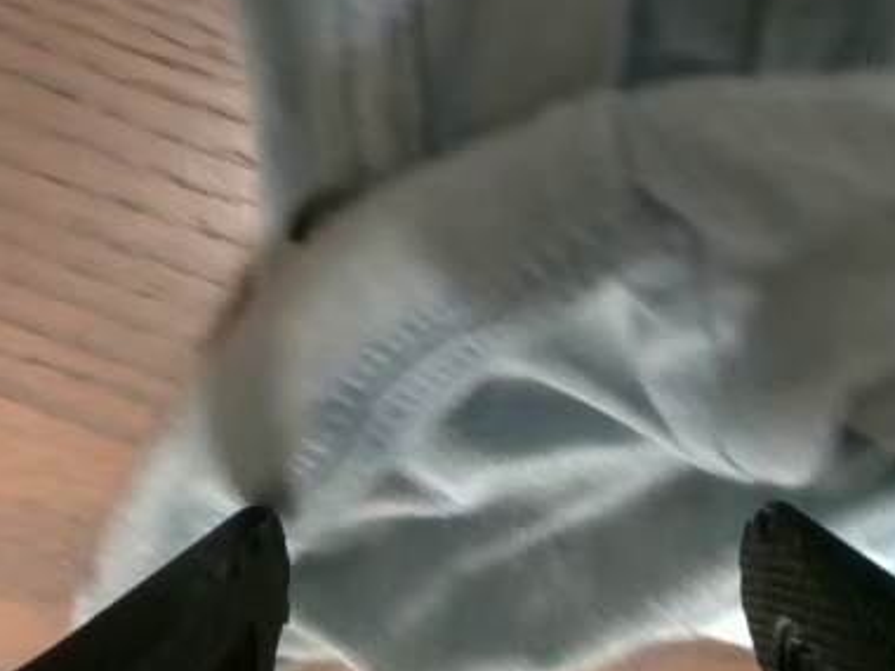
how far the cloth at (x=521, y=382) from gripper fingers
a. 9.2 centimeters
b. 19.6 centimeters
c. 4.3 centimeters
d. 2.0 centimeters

d

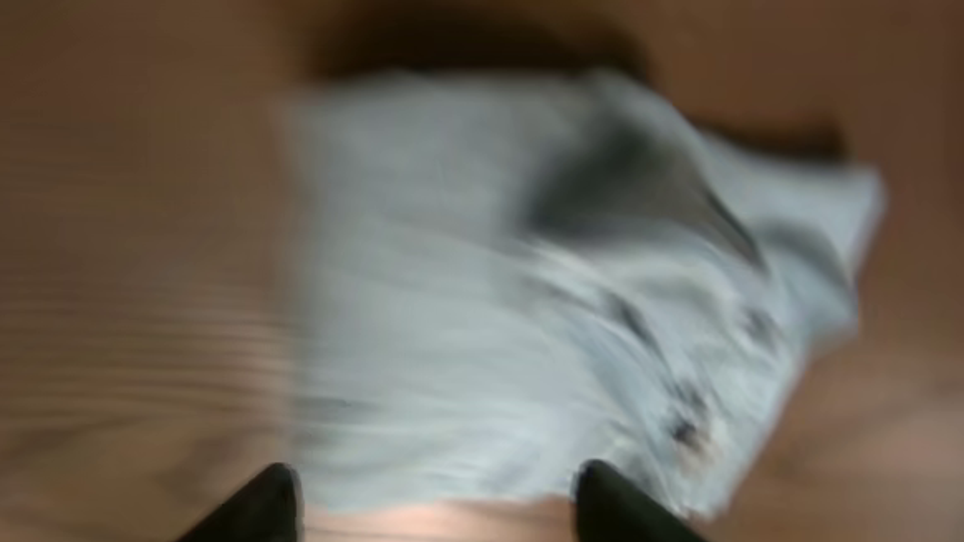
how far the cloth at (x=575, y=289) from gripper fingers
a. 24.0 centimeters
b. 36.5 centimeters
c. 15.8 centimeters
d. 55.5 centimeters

c

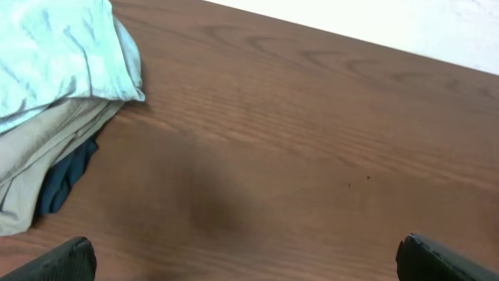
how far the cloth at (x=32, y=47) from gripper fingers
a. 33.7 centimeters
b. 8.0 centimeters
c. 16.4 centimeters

a

